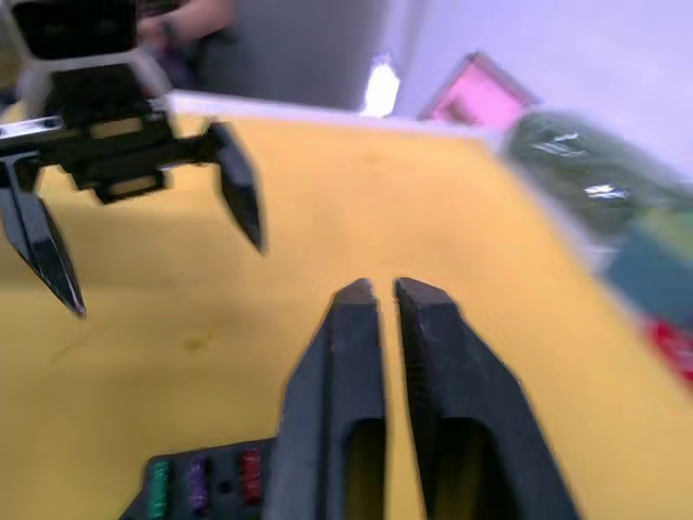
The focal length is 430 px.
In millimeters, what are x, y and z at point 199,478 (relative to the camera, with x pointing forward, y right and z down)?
(156, -54, 82)

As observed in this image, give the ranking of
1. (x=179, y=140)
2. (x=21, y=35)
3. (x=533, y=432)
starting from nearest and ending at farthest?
(x=533, y=432)
(x=21, y=35)
(x=179, y=140)

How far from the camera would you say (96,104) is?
178mm

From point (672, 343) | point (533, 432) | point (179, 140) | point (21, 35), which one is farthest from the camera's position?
point (672, 343)

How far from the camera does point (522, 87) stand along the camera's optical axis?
0.937 m

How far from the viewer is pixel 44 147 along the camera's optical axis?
0.175 meters

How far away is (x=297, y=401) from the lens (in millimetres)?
64

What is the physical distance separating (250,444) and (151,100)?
0.155 m

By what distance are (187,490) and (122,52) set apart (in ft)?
0.585

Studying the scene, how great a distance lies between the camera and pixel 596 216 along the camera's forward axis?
0.450 meters

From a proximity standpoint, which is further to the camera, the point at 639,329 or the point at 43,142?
the point at 639,329

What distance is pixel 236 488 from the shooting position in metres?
0.160

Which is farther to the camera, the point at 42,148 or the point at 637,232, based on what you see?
the point at 637,232

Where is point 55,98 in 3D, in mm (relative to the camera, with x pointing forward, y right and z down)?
(173, -119, -65)

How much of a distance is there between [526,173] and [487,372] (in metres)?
0.473

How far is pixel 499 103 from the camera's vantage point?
97.2 centimetres

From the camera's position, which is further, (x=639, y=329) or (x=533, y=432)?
(x=639, y=329)

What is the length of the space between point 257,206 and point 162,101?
6.5cm

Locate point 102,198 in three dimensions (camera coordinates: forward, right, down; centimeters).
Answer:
(20.8, -12.0, -2.9)

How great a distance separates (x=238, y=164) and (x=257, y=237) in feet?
0.120

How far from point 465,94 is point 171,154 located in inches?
40.40

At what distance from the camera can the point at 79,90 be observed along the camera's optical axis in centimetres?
17.5

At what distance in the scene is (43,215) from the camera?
6.38 inches
